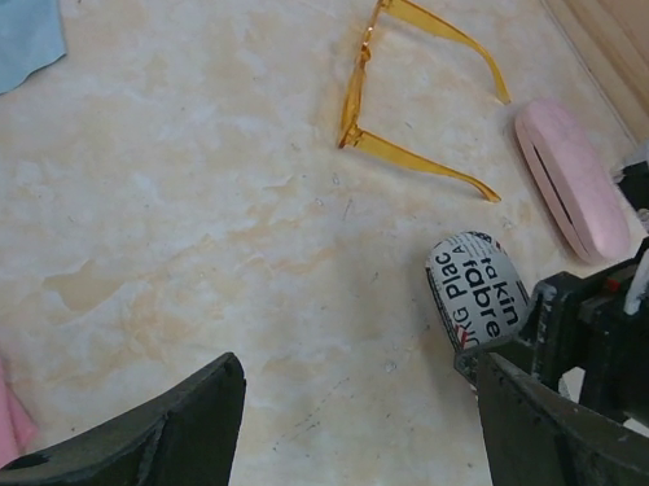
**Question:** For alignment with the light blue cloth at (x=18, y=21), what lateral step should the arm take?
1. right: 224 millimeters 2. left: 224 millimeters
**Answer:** 2

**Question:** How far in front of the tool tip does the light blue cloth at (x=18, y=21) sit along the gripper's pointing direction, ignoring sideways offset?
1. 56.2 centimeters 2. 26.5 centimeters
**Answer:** 2

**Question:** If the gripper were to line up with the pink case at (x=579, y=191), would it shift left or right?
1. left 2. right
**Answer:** 2

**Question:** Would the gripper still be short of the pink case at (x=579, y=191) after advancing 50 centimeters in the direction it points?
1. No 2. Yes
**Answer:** 1

